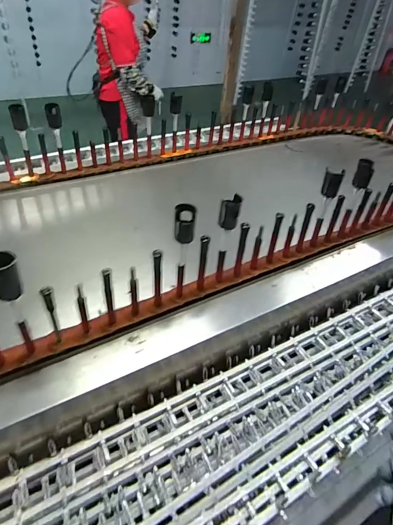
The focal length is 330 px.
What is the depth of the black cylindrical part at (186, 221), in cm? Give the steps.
Edge pixels: (185, 203), (183, 244)
Physical size ≈ 7.9 cm
Size in the image = √((185 - 183)² + (244 - 203)²) = 41 px
Distance from the camera = focal length × physical size / size in the image = 330 × 7.9 / 41 = 63.6 cm
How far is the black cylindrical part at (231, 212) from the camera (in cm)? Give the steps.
Edge pixels: (235, 194), (226, 231)
Physical size ≈ 7.7 cm
Size in the image = √((235 - 226)² + (231 - 194)²) = 38 px
Distance from the camera = focal length × physical size / size in the image = 330 × 7.7 / 38 = 66.9 cm
